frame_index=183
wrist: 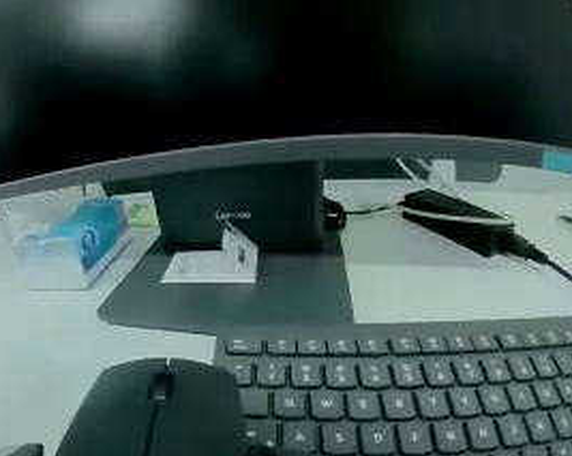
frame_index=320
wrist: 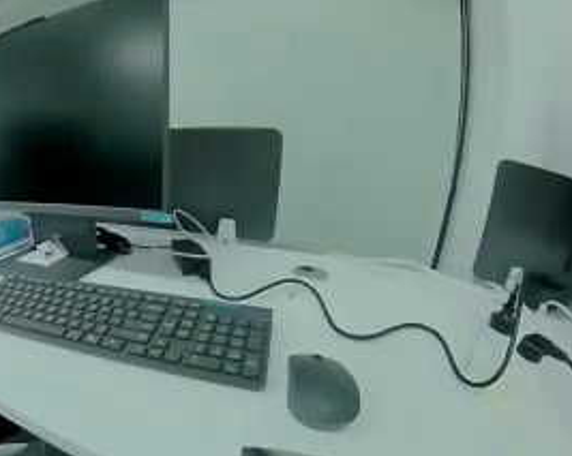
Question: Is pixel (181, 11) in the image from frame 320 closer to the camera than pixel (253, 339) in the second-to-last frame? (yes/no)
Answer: No

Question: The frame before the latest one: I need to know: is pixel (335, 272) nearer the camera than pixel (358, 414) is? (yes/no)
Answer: No

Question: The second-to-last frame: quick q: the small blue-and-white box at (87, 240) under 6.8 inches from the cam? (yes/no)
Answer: No

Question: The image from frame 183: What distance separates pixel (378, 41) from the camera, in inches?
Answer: 8.2

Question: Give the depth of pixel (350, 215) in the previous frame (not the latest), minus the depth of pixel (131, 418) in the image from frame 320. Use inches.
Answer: 9.3

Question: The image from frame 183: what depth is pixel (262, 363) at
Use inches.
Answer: 7.1

